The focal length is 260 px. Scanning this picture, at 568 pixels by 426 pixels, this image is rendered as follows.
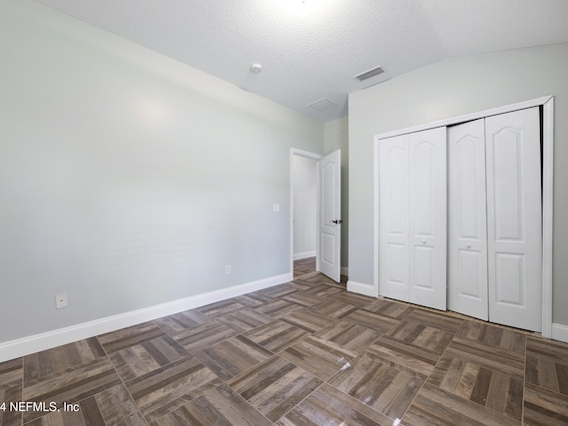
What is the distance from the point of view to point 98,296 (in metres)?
2.38

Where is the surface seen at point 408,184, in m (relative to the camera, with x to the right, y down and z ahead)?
(1.52, -0.35, 3.12)

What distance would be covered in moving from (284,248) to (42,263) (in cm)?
280

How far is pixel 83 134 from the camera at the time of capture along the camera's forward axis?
2.31m

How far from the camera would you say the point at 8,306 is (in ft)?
6.59

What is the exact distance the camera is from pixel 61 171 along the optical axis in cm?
222

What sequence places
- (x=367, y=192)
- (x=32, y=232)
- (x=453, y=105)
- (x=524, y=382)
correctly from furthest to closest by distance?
(x=367, y=192) → (x=453, y=105) → (x=32, y=232) → (x=524, y=382)

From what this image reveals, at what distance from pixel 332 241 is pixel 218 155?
2.25 metres

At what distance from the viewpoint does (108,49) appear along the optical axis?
2.45 metres

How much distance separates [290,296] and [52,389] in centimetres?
234

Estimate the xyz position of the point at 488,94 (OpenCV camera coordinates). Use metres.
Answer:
(2.05, -1.18, 2.54)

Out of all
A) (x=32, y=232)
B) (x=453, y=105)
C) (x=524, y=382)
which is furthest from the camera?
(x=453, y=105)

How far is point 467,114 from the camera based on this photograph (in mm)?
2666

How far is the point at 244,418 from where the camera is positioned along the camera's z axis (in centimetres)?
140

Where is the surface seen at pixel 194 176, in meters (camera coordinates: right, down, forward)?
(-1.04, -0.43, 3.05)

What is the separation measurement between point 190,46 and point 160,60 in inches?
15.6

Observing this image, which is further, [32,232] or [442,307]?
[442,307]

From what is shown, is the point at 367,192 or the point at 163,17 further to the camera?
the point at 367,192

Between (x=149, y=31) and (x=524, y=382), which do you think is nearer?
(x=524, y=382)

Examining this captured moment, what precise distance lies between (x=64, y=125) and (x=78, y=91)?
331 mm

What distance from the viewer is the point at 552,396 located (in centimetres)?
151

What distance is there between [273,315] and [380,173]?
2.20m

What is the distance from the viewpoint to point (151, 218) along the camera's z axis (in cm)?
271
